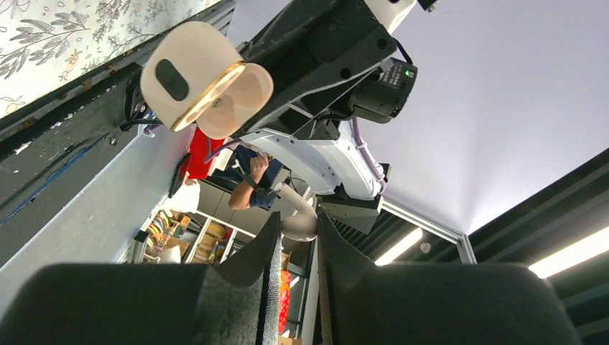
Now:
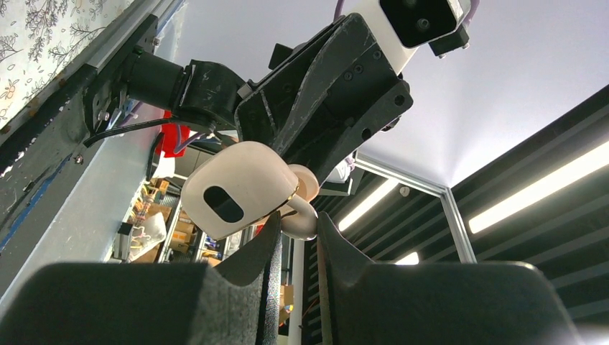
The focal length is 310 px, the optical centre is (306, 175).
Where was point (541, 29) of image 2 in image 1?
[551, 77]
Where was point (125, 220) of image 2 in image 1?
[143, 228]
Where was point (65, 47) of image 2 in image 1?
[121, 39]
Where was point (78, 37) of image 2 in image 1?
[132, 35]
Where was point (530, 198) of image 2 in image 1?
[562, 264]
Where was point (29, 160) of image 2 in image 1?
[75, 123]
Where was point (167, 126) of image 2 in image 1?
[196, 147]
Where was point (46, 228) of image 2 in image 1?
[74, 195]
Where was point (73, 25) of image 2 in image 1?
[130, 24]
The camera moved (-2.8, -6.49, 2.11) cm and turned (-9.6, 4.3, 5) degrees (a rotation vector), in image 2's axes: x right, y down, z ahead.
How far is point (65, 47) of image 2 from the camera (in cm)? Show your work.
In image 1: (121, 39)
Lens distortion: small
Corrected for the turn = (121, 39) rotated by (9.6, -4.3, -5) degrees = (53, -17)
Parallax in y = -17 - 47 = -64 px
Pixels from centre = -17 - 175 = -192 px
Depth = (focal length * move down - pixels from centre * move ahead) / parallax = (310 * (-6.49) - (-192) * 2.11) / (-64) = (-2011.9 - (-405.12)) / (-64) = -1606.78 / (-64) = 25.1 cm
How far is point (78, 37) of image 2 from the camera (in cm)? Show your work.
In image 1: (132, 35)
Lens distortion: small
Corrected for the turn = (132, 35) rotated by (9.6, -4.3, -5) degrees = (65, -23)
Parallax in y = -23 - 37 = -60 px
Pixels from centre = -23 - 175 = -198 px
Depth = (focal length * move down - pixels from centre * move ahead) / parallax = (310 * (-6.49) - (-198) * 2.11) / (-60) = (-2011.9 - (-417.78)) / (-60) = -1594.12 / (-60) = 26.6 cm
